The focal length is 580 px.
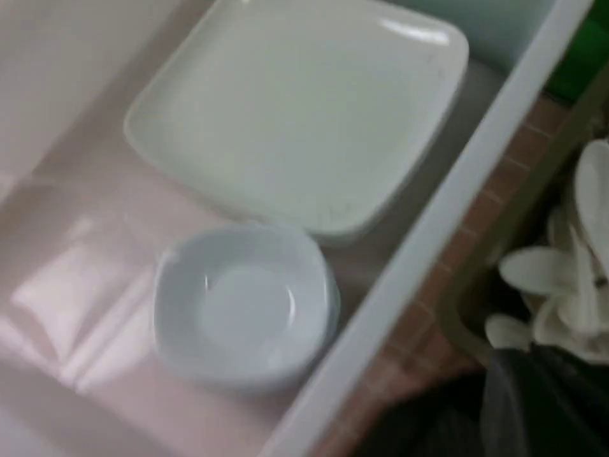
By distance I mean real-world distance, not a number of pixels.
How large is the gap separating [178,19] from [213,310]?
0.31 m

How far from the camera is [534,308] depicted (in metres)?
0.39

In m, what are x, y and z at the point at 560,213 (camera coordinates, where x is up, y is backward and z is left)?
(0.010, -0.403, -0.179)

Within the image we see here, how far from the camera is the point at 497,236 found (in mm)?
361

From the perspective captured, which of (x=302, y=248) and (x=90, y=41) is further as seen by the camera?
(x=90, y=41)

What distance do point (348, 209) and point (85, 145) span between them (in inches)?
9.82

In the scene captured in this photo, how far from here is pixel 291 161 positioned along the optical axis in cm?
47.3

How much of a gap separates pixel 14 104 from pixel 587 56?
1.523 feet

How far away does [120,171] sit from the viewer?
0.51m

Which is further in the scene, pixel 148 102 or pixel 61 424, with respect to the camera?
pixel 148 102

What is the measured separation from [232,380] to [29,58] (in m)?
0.31

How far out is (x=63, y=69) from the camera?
1.701 feet

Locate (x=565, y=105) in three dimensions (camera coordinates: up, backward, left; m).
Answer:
(0.103, -0.485, -0.219)

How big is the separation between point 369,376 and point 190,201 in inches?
7.98

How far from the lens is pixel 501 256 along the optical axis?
1.230ft

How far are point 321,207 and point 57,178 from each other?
236mm

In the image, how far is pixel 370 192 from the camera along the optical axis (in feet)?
1.43

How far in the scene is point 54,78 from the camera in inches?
20.26

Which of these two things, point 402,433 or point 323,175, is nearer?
point 402,433

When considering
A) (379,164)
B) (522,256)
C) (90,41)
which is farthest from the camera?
(90,41)

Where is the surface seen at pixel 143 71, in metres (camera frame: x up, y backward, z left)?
(0.147, -0.548, 0.151)

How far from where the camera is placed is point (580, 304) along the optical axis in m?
0.37

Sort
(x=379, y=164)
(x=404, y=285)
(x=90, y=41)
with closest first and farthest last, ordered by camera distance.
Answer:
(x=404, y=285), (x=379, y=164), (x=90, y=41)
